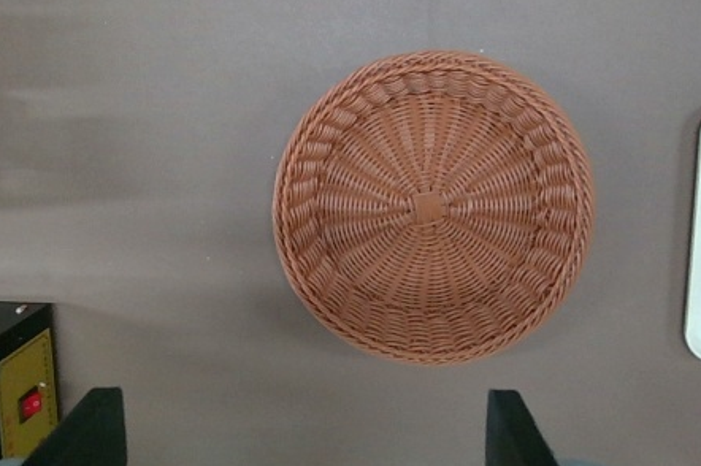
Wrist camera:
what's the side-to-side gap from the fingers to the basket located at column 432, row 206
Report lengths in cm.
right 8.9

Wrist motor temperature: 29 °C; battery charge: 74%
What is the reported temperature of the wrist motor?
29 °C

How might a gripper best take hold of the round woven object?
Gently, by its rim

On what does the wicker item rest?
The wicker item rests on a plain grey surface.

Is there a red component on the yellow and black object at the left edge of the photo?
Yes, there is.

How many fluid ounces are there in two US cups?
16 fluid ounces

